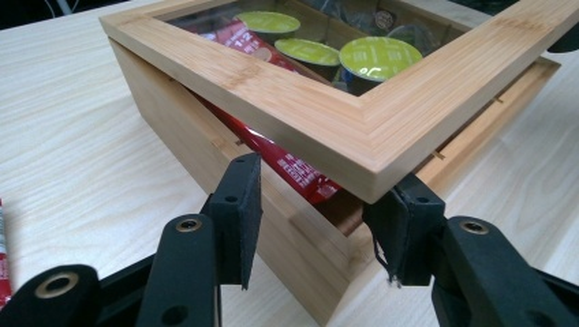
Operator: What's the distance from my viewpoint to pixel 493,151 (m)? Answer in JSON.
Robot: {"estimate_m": 0.251}
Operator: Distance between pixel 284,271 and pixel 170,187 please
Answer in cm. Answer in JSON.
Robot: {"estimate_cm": 11.0}
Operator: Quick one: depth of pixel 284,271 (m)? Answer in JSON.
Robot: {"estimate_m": 0.159}
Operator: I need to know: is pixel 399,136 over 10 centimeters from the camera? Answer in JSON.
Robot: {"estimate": false}
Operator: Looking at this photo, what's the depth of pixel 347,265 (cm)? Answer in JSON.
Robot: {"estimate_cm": 10.5}
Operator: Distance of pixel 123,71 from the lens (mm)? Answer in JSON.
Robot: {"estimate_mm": 229}
